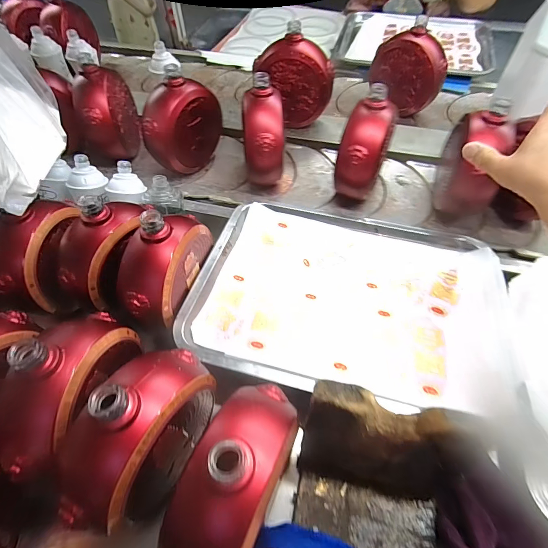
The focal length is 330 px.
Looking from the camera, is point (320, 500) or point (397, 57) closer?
point (320, 500)

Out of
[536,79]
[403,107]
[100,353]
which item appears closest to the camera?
[100,353]

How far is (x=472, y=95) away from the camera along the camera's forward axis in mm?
720

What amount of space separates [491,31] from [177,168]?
0.862 meters

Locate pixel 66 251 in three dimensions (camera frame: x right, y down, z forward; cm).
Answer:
(-22.4, -2.4, 35.9)

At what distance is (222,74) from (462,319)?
0.764 meters

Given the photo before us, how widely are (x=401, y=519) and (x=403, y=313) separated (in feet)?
0.647

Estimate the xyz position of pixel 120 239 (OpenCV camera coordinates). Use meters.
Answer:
(-0.166, -0.037, 0.360)

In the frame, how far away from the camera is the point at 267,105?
1.537 feet

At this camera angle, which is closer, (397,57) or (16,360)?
(16,360)

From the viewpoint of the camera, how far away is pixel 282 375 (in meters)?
0.323

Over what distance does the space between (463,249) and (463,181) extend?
0.098m

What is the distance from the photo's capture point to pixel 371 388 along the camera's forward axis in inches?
12.87

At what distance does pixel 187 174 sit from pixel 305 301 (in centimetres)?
34.0

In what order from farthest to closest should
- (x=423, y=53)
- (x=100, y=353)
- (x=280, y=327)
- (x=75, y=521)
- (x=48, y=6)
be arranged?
(x=48, y=6)
(x=423, y=53)
(x=280, y=327)
(x=100, y=353)
(x=75, y=521)

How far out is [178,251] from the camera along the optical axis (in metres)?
0.343

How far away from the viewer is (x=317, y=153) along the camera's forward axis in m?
0.609

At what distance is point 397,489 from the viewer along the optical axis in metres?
0.288

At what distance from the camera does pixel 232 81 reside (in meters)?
0.788

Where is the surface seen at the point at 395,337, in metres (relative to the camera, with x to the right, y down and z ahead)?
(0.134, 0.070, 0.367)

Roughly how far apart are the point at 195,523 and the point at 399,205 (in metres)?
0.488

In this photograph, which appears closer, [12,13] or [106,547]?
[106,547]

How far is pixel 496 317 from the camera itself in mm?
364
